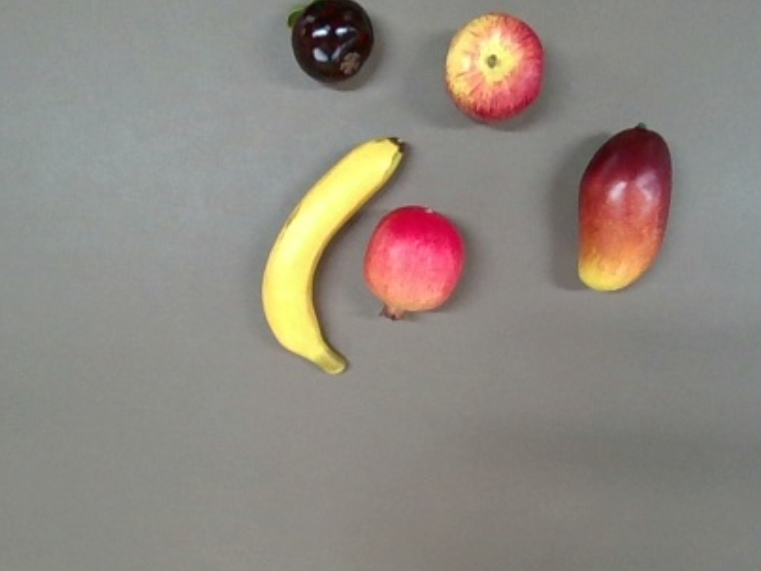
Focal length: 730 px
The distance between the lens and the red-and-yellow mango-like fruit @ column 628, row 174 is 52.2 centimeters.
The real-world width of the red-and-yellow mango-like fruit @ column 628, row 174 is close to 6.5 centimeters.
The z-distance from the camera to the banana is 55.1 centimeters.
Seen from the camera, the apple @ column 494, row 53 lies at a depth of 49.8 centimeters.
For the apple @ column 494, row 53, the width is 6.8 centimeters.
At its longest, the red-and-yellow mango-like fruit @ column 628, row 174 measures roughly 11.4 centimeters.
